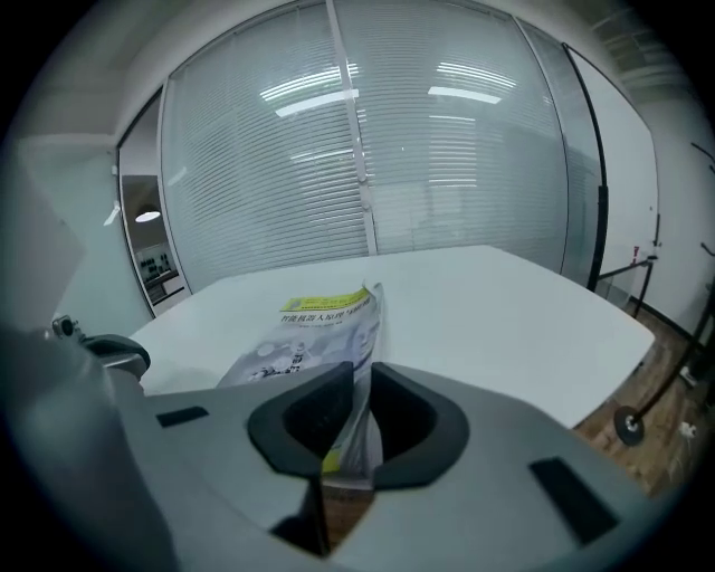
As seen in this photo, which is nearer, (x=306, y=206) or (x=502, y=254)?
(x=502, y=254)

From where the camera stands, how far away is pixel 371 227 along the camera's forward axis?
60.6 centimetres

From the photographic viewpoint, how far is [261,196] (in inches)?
23.20

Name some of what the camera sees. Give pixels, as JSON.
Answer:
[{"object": "cover", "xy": [364, 335]}]

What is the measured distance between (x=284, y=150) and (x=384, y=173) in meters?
0.401

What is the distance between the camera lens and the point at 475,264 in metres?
0.402

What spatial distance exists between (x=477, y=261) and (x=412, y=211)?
29.8cm

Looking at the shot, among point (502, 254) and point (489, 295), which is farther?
point (502, 254)

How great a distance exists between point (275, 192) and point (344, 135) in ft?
1.123

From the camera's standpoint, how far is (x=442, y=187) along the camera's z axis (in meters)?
0.546

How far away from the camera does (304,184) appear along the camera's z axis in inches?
22.47

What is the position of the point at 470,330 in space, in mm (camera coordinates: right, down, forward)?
(145, 64, 195)

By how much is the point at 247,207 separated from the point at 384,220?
0.581 metres

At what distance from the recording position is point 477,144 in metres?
0.467

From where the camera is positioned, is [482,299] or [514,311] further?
[482,299]

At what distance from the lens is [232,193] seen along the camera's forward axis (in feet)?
1.919

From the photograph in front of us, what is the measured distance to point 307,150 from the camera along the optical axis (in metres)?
0.520

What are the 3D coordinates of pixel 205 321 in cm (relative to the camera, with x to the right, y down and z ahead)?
(-38.9, 9.8, 32.7)
